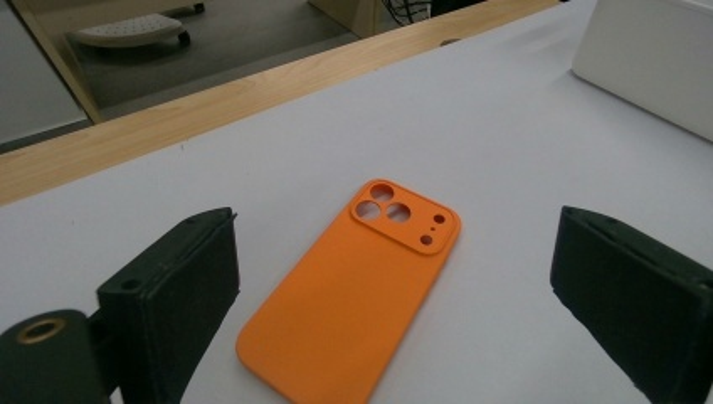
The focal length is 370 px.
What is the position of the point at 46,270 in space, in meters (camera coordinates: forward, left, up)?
(0.228, 0.195, -0.043)

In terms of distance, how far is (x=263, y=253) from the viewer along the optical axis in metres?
0.24

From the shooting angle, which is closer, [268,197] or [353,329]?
[353,329]

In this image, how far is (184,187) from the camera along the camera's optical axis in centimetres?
27.5

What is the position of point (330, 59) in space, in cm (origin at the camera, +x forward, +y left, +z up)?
(43.9, 3.2, 17.1)

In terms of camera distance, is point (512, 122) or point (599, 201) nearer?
point (599, 201)

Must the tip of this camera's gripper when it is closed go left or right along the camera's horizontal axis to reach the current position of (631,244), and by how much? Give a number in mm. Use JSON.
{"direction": "right", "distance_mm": 45}

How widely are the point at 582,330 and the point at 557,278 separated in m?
0.15

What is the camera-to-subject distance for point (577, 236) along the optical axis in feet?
0.28

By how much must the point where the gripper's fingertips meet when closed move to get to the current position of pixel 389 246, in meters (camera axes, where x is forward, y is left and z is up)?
(0.118, -0.011, -0.021)

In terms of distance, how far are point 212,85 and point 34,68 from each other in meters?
0.53

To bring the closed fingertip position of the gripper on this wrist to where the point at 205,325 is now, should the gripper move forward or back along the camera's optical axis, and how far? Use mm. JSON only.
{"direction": "back", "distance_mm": 36}

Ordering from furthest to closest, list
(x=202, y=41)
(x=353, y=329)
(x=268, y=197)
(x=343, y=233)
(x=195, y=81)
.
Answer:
1. (x=202, y=41)
2. (x=195, y=81)
3. (x=268, y=197)
4. (x=343, y=233)
5. (x=353, y=329)

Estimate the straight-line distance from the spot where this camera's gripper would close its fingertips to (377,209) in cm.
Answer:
13.9

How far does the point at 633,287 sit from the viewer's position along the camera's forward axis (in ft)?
0.23

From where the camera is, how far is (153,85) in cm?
141.4

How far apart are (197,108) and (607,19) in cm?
40.2

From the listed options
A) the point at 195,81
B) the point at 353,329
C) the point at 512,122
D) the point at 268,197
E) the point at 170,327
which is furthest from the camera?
the point at 195,81

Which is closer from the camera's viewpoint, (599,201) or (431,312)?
(431,312)

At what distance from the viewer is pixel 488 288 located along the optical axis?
0.743ft

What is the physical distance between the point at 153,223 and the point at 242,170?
7.4 cm

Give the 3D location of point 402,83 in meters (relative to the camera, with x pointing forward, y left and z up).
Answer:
(0.371, -0.047, 0.121)

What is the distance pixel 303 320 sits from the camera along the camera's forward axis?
200 millimetres

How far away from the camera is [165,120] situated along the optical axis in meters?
0.36

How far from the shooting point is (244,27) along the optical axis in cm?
171.8

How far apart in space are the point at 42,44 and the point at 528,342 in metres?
1.35

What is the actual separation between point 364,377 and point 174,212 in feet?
0.57
